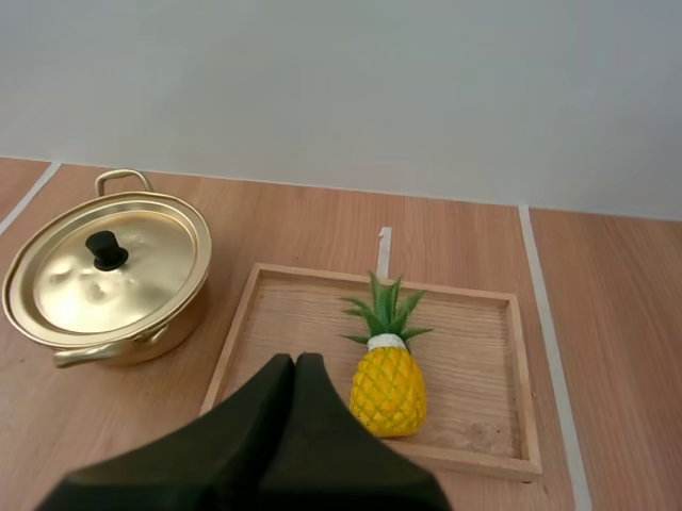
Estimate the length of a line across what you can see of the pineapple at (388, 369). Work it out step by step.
Physical size ≈ 13.4 cm
Opposite edges: (386, 285), (390, 436)
Size in the image = √((390 - 386)² + (436 - 285)²) = 151 px
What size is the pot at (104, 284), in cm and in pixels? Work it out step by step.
Physical size ≈ 18.0 cm
Opposite edges: (50, 346), (190, 206)
Size in the image = √((190 - 50)² + (346 - 206)²) = 198 px
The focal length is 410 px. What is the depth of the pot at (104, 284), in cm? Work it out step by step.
Depth = focal length · physical size / size in the image = 410 · 18.0 / 198 = 37.3 cm
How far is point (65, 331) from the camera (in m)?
0.333
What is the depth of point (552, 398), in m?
0.381
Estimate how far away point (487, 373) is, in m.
0.388
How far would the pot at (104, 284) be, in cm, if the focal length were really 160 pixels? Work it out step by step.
Depth = focal length · physical size / size in the image = 160 · 18.0 / 198 = 14.5 cm
